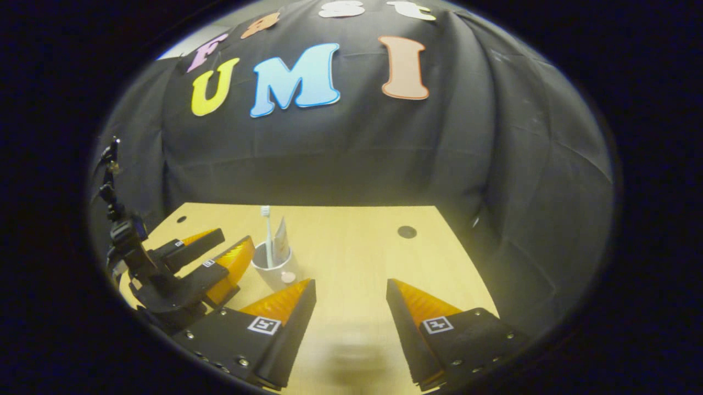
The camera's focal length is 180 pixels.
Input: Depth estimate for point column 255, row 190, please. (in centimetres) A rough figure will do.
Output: About 63 centimetres.
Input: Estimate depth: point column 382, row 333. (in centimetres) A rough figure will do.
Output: Looks like 20 centimetres.
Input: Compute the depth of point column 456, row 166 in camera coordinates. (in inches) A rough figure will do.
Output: 21 inches.
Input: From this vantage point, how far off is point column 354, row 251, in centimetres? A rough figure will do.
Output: Roughly 39 centimetres.
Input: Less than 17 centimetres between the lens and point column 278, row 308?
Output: Yep.
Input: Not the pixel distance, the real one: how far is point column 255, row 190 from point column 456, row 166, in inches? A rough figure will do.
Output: My estimate is 30 inches.
